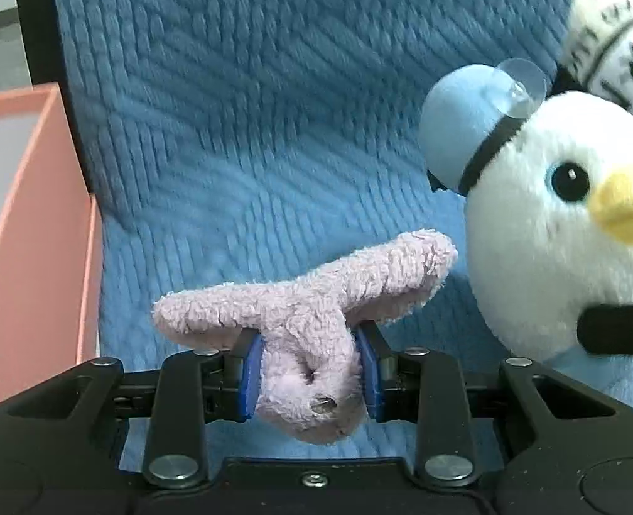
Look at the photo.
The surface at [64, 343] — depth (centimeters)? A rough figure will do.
Its depth is about 21 centimeters.
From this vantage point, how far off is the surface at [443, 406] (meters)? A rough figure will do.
About 0.08 meters from the camera.
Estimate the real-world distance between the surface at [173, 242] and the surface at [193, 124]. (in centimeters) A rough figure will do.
The distance is about 8 centimeters.
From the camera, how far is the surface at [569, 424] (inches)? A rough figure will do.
Close to 3 inches.
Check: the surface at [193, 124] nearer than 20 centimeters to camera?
no
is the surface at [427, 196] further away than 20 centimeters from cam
yes
